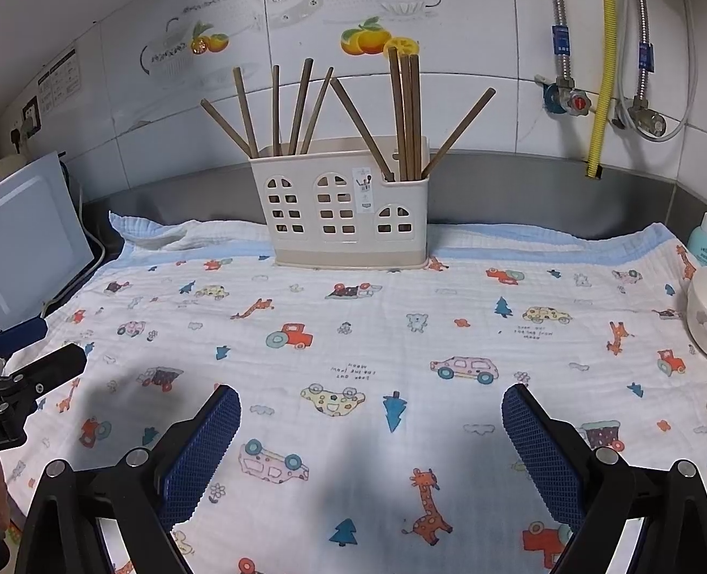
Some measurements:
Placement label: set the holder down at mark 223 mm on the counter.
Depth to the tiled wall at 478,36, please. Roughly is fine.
32 centimetres
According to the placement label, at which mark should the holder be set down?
223 mm
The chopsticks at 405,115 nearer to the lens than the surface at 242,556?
no
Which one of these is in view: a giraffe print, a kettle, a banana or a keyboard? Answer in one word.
Giraffe
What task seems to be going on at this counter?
A two-fingered gripper seems to be about to handle the sticks in the plastic holder.
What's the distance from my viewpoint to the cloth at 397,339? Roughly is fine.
29 centimetres
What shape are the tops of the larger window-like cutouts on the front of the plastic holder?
Arched, like a half circle
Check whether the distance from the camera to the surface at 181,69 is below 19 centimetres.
no
